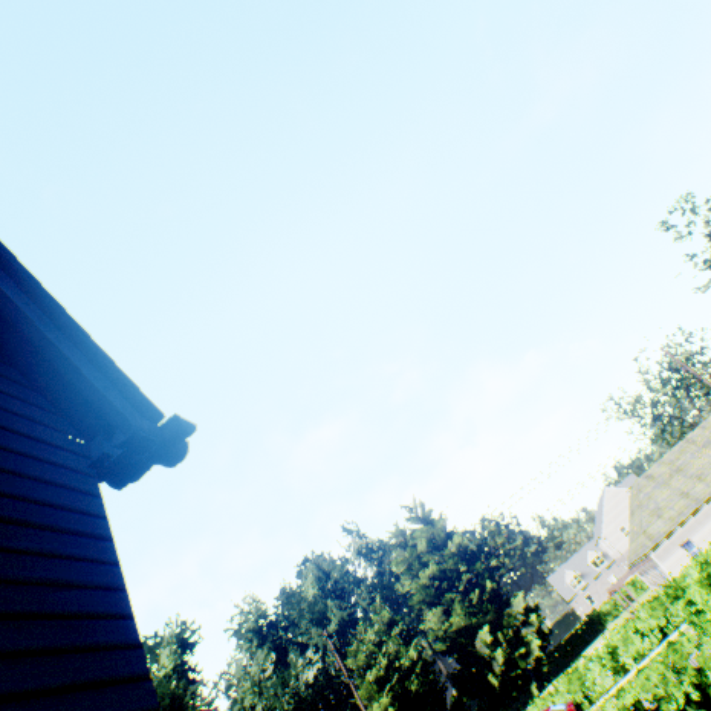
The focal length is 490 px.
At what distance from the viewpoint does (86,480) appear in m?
3.42

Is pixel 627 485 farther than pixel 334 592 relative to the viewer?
Yes

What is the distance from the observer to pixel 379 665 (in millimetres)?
48816

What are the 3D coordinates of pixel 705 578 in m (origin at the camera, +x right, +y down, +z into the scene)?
(8.94, 5.58, 13.30)

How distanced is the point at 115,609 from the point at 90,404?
143cm

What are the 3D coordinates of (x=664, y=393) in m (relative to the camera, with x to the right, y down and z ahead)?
(47.90, 5.32, 77.49)

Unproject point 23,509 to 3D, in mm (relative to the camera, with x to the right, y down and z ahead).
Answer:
(-1823, 823, 2777)

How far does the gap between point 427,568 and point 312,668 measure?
1816 centimetres

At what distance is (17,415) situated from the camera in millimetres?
3213

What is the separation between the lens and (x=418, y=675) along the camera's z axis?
185 feet

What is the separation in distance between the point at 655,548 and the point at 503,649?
2757 cm

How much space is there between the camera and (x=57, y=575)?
2.71 m

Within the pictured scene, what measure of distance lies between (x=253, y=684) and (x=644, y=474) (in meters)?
50.5

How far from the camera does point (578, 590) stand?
8478 cm

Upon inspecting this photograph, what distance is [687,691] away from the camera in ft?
55.6

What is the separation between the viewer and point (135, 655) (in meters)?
2.86

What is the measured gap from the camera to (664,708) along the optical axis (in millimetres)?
16336

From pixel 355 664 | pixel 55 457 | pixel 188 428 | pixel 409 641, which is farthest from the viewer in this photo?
pixel 409 641

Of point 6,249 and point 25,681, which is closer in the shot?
point 25,681

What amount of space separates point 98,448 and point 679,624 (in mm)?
36851

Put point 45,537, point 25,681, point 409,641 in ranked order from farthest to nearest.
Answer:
point 409,641 > point 45,537 > point 25,681

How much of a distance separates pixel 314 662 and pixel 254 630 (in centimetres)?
970

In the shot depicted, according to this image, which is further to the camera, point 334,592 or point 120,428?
point 334,592
